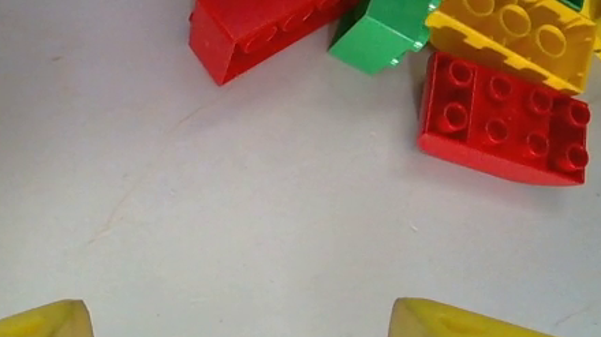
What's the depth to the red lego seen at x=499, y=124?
18.2 centimeters
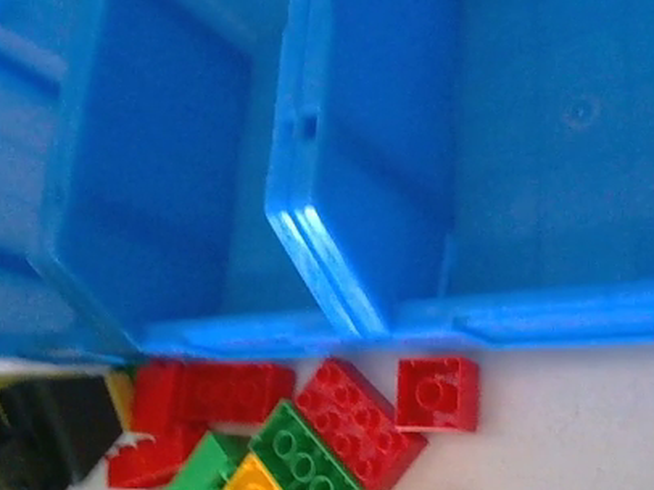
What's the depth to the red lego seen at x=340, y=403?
30.1 centimeters
